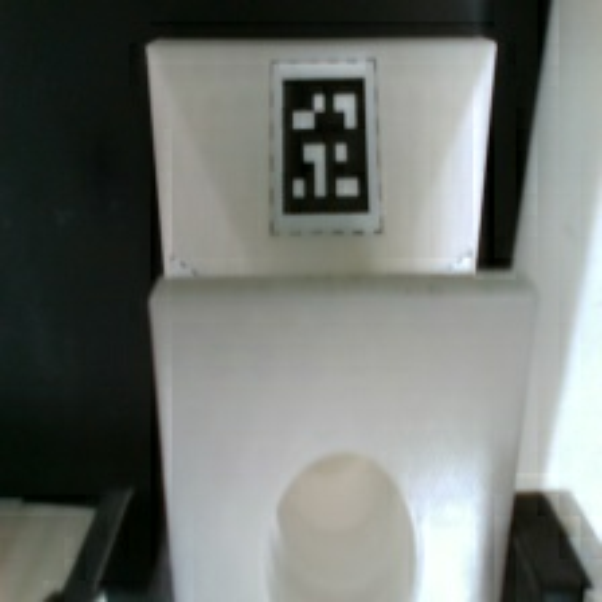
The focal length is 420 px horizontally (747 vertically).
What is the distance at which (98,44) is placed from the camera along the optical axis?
11.2 centimetres

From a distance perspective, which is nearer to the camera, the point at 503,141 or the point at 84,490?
the point at 503,141

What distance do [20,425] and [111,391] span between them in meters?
0.030

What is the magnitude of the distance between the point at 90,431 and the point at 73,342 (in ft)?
0.056

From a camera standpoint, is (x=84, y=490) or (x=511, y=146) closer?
(x=511, y=146)

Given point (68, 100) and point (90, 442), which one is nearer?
point (68, 100)

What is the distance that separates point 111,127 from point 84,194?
0.014m

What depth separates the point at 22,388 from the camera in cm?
13.2

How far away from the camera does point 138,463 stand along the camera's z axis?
0.449 ft

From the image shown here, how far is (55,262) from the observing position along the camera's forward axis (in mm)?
124

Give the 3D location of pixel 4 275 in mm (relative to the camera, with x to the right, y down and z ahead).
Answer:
(-88, -3, 125)

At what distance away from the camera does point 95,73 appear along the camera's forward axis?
0.114 meters

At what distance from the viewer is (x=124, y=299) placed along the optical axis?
0.126 metres

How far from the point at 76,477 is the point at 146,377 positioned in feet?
0.104

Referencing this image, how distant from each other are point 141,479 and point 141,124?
6.4 centimetres

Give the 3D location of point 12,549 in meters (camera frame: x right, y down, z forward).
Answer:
(-0.088, 0.043, 0.127)

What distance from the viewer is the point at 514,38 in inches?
4.48

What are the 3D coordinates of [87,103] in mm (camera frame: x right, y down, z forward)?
(-59, -29, 115)

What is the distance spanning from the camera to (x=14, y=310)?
127 millimetres

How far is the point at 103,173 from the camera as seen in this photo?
119 mm

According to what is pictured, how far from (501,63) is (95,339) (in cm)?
12.5
